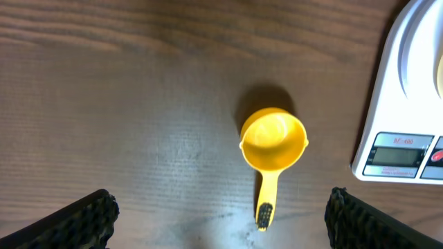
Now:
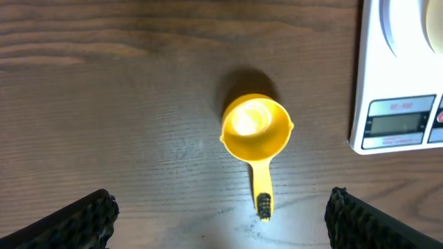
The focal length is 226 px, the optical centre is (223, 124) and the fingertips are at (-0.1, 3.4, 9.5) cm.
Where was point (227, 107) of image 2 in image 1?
[249, 117]
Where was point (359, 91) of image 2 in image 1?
[369, 121]
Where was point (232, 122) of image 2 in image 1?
[251, 131]
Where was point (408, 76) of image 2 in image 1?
[413, 115]
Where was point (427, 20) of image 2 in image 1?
[439, 69]
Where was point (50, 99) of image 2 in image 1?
[79, 80]
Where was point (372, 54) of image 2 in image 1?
[386, 90]
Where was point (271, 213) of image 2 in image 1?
[269, 224]
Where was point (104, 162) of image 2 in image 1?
[119, 151]
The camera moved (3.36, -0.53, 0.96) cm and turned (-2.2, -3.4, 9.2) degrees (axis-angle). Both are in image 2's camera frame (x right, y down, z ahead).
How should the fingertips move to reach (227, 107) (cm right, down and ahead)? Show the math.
Same point in image 1: (249, 117)
Lens distortion: small
With the camera's turn undone = (249, 117) rotated by (2.2, 3.4, -9.2) degrees = (261, 103)
Parallax in x = 261 - 227 = 34 px
Pixels from centre = 261 - 223 = 38 px
Depth = (focal length * move right - pixels from centre * move ahead) / parallax = (226 * 3.36 - 38 * 0.96) / 34 = (759.36 - 36.48) / 34 = 722.88 / 34 = 21.3 cm
Right of the camera = (x - centre x) * depth / focal length = (227 - 223) * 21.3 / 226 = 0.4 cm
Down from the camera = (y - centre y) * depth / focal length = (107 - 124) * 21.3 / 226 = -1.6 cm
Offset = (right, down, depth) - fingertips = (0.4, -1.6, 21.3) - (-0.1, 3.4, 9.5) = (0.5, -5.0, 11.8) cm
Between the fingers? no
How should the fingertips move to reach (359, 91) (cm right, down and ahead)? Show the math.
Same point in image 1: (369, 121)
Lens distortion: small
With the camera's turn undone = (369, 121) rotated by (2.2, 3.4, -9.2) degrees = (386, 87)
Parallax in x = 386 - 359 = 27 px
Pixels from centre = 386 - 223 = 163 px
Depth = (focal length * move right - pixels from centre * move ahead) / parallax = (226 * 3.36 - 163 * 0.96) / 27 = (759.36 - 156.48) / 27 = 602.88 / 27 = 22.3 cm
Right of the camera: about 13.6 cm
Down from the camera: about -3.3 cm
Offset = (right, down, depth) - fingertips = (13.6, -3.3, 22.3) - (-0.1, 3.4, 9.5) = (13.7, -6.7, 12.8) cm
Between the fingers? no
